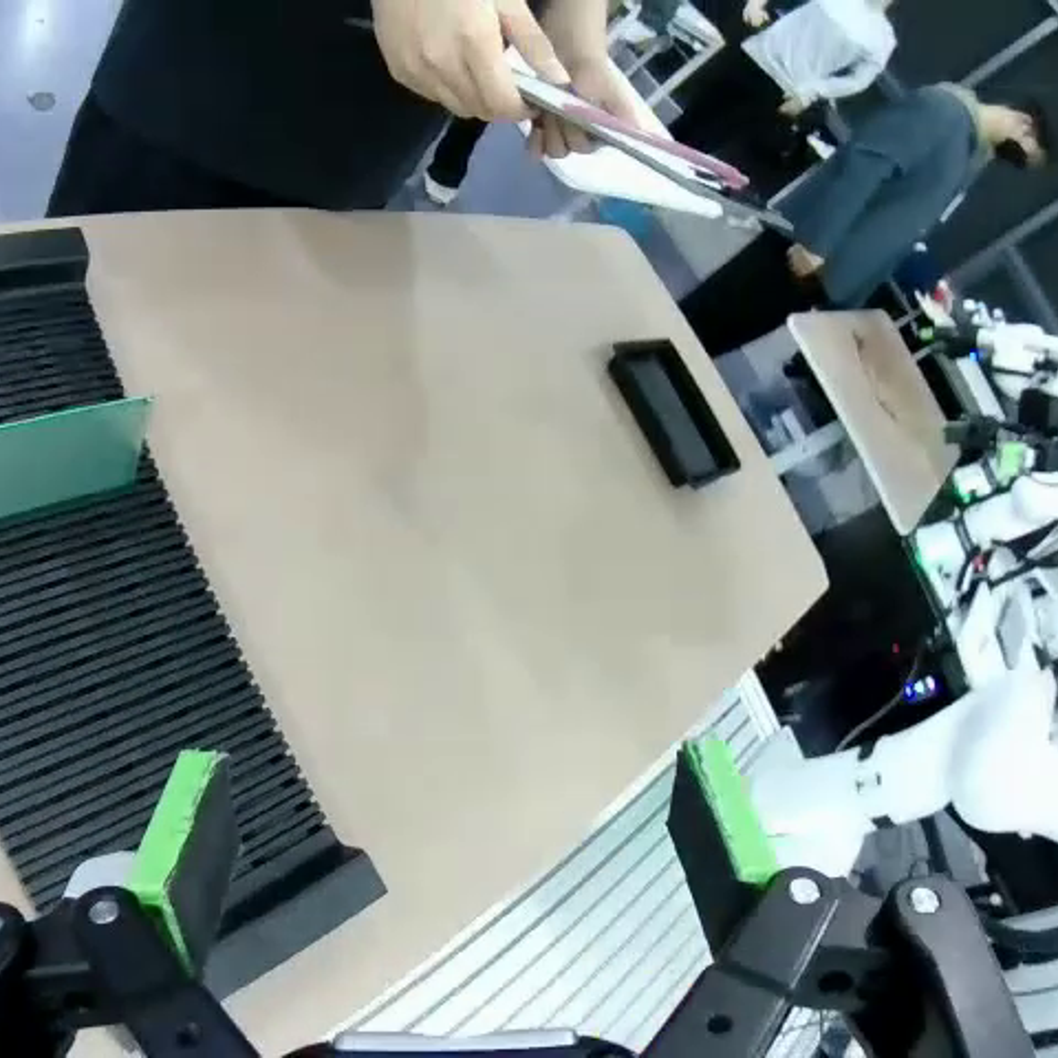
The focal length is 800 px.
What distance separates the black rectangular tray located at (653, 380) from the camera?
Around 932 millimetres
